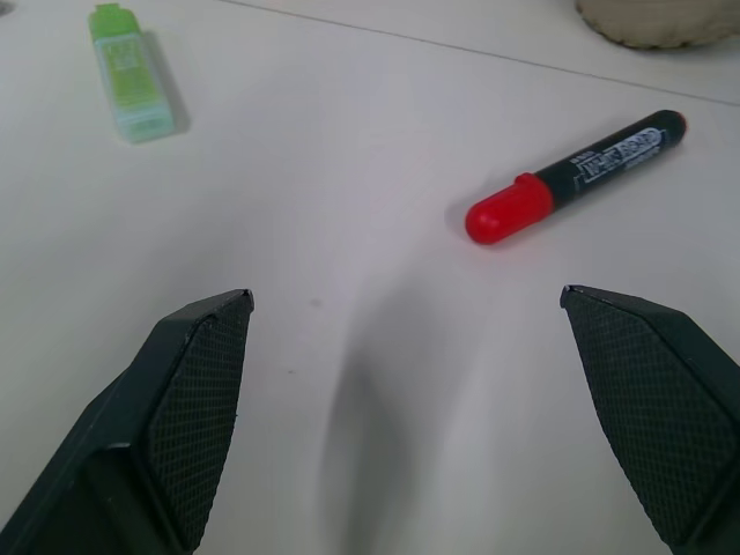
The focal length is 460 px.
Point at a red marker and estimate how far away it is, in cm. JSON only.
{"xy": [540, 193], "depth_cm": 16.7}
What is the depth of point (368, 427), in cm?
13.1
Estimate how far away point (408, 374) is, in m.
0.14
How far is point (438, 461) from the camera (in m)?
0.13
